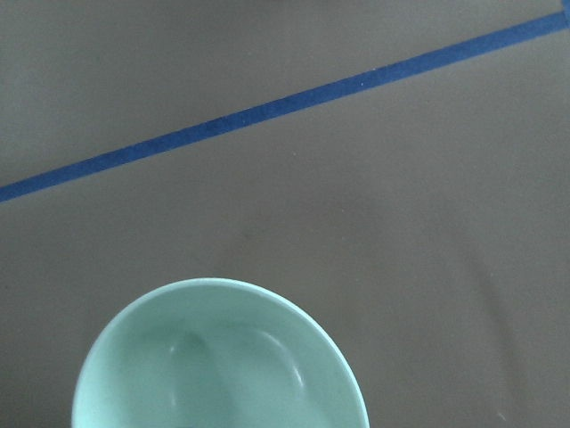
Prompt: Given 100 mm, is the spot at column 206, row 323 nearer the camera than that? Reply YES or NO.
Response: NO

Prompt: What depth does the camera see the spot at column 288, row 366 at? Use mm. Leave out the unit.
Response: 223

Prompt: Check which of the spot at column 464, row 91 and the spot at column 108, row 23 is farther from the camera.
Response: spot at column 108, row 23

